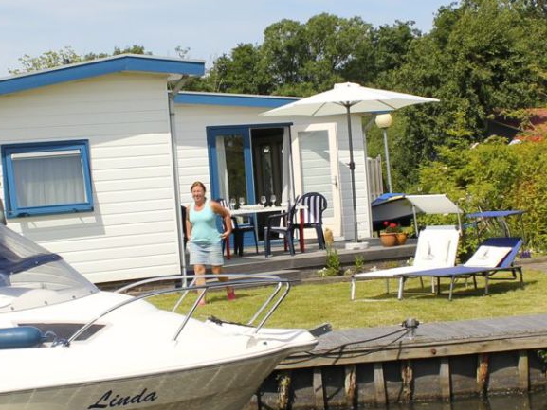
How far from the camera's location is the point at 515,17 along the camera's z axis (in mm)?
44362

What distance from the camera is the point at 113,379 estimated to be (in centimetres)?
718

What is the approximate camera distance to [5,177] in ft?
46.2

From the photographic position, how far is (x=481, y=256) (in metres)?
13.7

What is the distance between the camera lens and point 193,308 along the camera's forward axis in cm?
734

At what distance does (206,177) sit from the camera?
1836cm

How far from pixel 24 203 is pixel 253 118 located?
19.5ft

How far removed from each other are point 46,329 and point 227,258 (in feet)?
31.7

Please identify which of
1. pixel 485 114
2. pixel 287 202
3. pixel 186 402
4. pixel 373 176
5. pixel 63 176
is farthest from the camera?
pixel 485 114

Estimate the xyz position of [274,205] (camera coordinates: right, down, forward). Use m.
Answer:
(0.01, 0.02, 19.34)

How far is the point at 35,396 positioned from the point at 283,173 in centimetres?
1277

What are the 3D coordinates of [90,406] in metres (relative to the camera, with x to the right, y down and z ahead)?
(-1.37, 1.51, 7.27)

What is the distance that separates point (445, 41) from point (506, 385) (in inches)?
1161

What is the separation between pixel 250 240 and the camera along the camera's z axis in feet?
63.4

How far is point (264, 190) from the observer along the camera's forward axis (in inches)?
769

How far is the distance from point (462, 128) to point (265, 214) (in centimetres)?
1576

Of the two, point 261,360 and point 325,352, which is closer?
point 261,360

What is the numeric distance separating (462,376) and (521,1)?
4263cm

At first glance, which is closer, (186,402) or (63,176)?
(186,402)

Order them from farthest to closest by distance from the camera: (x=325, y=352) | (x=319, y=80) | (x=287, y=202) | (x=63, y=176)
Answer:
(x=319, y=80)
(x=287, y=202)
(x=63, y=176)
(x=325, y=352)

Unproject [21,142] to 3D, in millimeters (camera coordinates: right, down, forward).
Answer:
(-3681, -921, 14194)

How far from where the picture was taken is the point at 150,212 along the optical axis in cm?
1482

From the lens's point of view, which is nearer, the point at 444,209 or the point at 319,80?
the point at 444,209
